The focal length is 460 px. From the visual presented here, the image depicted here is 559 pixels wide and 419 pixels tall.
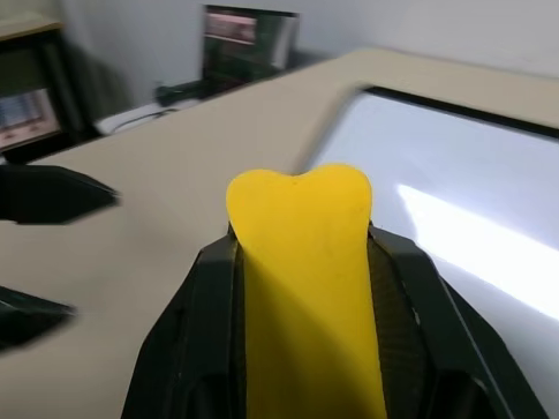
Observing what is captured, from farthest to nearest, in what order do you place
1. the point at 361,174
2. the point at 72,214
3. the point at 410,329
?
the point at 72,214, the point at 361,174, the point at 410,329

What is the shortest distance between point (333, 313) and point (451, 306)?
2.5 centimetres

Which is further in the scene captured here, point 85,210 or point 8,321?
point 85,210

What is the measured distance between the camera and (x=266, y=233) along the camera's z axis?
94 mm

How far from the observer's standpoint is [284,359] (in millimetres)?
85

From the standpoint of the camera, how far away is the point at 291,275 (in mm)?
91

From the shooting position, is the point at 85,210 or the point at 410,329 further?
the point at 85,210

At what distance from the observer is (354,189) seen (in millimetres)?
101

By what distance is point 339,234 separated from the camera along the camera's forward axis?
0.310ft

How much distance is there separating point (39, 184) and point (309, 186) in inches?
5.52

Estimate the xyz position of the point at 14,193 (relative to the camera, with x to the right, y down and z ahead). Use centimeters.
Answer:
(-11.4, -0.7, 18.9)

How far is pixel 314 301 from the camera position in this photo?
0.089 meters

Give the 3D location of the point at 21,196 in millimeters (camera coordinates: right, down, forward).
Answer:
(-111, -5, 189)

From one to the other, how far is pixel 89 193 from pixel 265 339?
5.44 inches

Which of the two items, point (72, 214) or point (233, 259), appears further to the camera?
point (72, 214)

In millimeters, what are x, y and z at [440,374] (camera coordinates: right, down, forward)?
(22, 22, 62)

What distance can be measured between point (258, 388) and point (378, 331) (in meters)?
0.025

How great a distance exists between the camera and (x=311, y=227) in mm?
95

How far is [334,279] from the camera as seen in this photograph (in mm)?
91

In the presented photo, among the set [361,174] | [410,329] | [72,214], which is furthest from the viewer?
[72,214]

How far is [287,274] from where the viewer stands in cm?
9.1

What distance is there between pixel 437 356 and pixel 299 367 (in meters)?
0.029

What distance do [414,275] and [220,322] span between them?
0.033m
